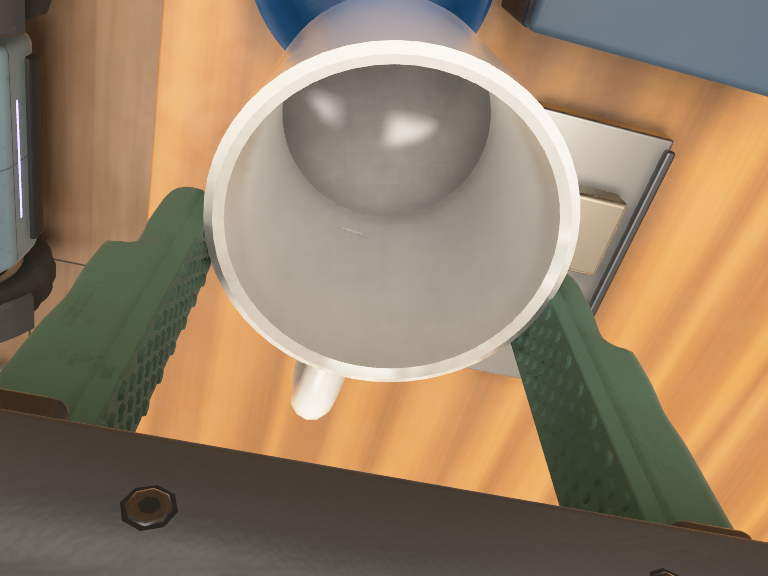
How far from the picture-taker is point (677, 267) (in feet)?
1.370

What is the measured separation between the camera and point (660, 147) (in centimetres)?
36.1

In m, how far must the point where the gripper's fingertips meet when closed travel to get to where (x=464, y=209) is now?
0.056

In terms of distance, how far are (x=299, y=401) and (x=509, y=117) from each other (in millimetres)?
92

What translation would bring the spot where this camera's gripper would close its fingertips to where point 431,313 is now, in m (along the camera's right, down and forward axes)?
(0.015, 0.011, 0.013)

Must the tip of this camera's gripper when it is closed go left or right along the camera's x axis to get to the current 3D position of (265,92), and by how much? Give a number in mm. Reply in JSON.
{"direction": "left", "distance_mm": 19}

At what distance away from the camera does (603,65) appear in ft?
1.155

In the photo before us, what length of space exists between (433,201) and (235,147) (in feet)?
0.336

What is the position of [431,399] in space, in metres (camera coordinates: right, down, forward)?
(0.035, 0.081, 0.473)

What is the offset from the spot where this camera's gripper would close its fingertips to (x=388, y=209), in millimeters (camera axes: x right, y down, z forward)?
(4, -21, 62)

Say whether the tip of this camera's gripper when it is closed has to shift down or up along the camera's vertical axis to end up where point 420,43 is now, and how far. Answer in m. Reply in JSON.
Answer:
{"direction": "up", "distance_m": 0.038}

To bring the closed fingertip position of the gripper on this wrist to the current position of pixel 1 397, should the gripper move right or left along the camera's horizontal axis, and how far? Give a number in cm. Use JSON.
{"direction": "left", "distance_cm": 4.1}

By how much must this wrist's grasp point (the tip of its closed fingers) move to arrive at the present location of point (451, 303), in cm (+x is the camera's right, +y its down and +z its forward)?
(2.0, 0.9, 1.2)

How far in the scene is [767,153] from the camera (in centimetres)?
37.9

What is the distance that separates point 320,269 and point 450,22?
7.0 centimetres

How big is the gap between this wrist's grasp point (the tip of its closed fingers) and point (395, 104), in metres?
0.068

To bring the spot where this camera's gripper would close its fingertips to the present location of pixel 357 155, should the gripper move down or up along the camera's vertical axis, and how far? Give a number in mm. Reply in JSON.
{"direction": "up", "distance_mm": 37}

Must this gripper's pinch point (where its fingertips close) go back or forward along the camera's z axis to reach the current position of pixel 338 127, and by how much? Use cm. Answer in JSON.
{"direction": "forward", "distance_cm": 4.8}

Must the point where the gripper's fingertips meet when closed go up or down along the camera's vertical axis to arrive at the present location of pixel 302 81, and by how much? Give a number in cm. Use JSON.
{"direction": "up", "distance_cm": 3.2}

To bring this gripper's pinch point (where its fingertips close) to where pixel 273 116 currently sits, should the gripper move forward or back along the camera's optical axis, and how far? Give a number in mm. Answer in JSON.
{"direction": "forward", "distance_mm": 27}
